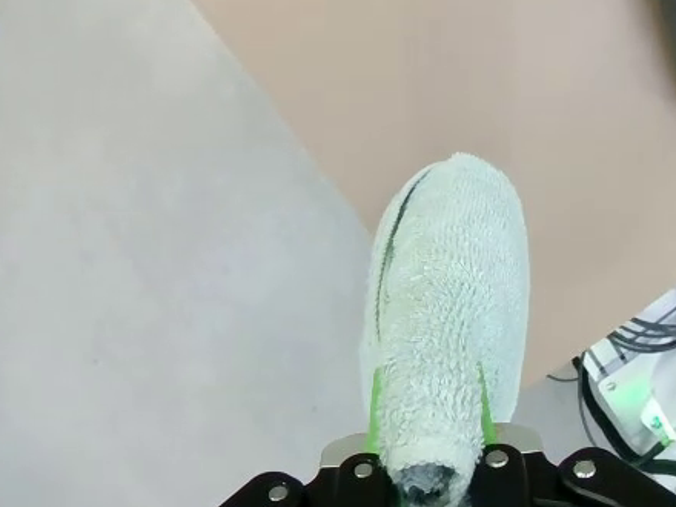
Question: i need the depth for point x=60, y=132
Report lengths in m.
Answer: 1.56 meters

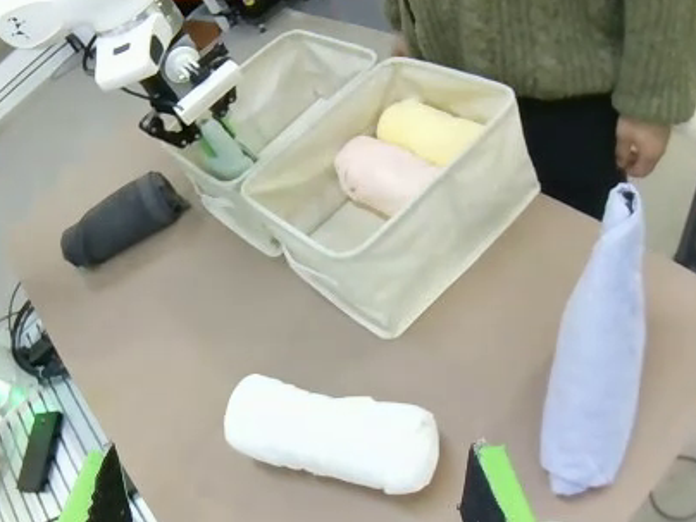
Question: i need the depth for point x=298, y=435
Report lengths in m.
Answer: 0.58 meters

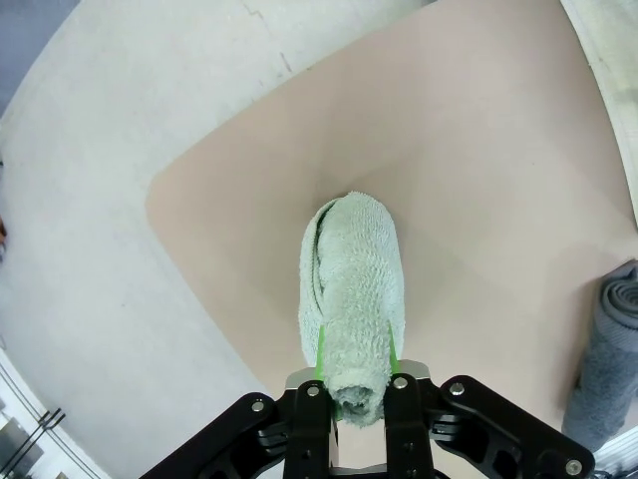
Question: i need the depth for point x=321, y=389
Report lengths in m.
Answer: 0.11 meters

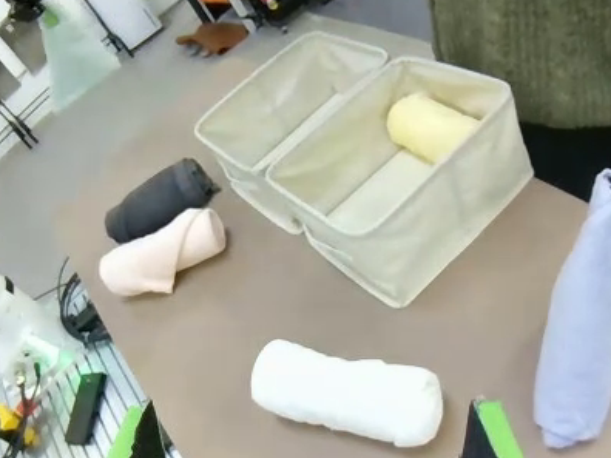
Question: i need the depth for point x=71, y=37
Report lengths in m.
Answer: 0.93 meters

